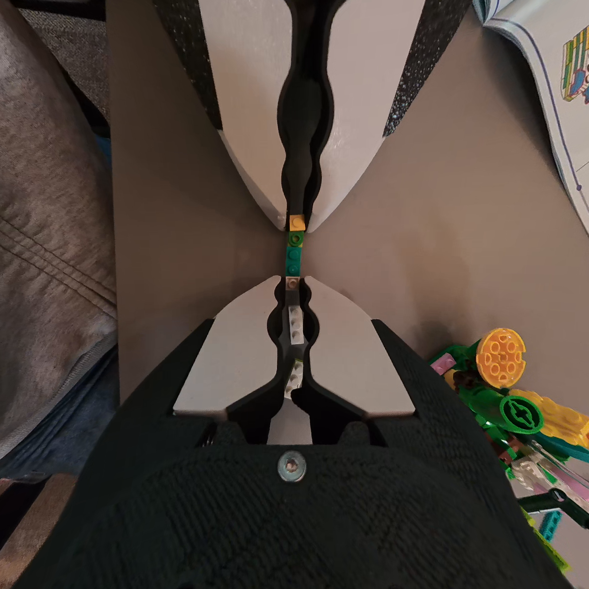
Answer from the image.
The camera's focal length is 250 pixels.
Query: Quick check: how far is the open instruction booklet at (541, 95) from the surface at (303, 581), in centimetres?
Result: About 22.1 cm.
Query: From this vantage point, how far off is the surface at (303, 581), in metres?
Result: I'd estimate 0.037 m.
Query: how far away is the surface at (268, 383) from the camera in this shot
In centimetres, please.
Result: I'd estimate 7.1 cm.
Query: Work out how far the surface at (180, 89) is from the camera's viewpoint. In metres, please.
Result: Roughly 0.130 m from the viewpoint.
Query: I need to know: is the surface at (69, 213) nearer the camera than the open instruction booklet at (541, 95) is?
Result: no
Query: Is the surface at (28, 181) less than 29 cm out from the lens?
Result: yes
